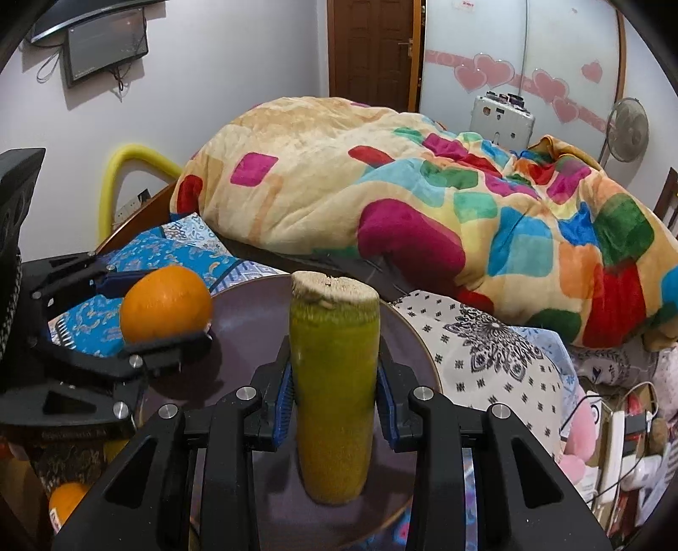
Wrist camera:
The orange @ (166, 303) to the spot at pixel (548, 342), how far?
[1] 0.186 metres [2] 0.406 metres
2
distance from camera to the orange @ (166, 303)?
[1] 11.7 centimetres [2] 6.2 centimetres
1
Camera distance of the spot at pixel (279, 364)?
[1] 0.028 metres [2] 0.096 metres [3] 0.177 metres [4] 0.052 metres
2
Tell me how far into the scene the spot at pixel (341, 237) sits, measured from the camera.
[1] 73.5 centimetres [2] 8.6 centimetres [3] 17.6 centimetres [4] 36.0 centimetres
4
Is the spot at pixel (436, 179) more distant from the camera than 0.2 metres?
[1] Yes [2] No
1
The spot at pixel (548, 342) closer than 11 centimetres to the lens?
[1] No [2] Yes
1
